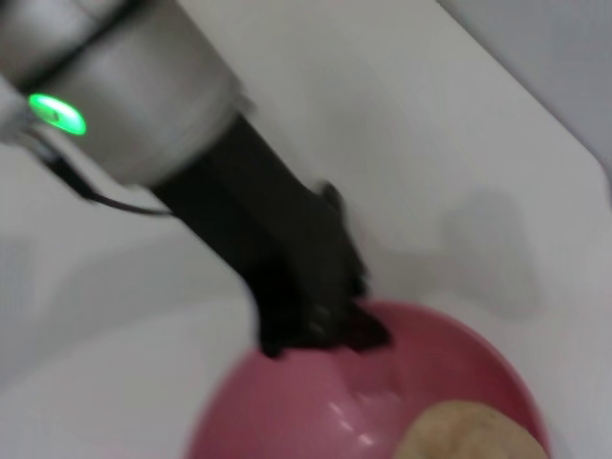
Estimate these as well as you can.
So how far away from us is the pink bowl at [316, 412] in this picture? 36.9 cm
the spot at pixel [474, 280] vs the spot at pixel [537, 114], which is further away The spot at pixel [537, 114]
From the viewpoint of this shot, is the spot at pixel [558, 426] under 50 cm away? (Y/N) Y
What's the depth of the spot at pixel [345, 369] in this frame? 37.3 cm
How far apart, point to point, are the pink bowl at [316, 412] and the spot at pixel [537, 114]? 30.9 cm
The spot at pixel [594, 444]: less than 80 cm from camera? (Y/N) Y
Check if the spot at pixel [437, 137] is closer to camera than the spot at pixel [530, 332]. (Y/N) N
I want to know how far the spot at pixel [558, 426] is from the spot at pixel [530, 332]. 6.1 cm
